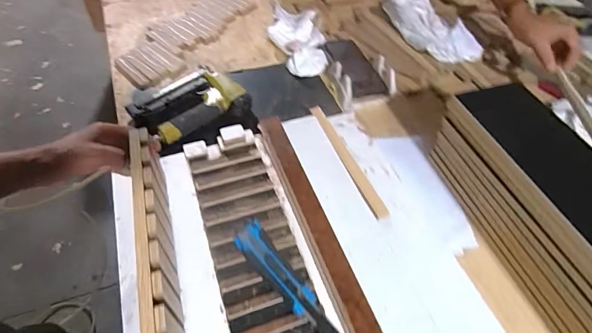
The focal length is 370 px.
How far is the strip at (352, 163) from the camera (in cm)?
61.1
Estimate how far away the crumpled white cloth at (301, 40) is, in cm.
83.2
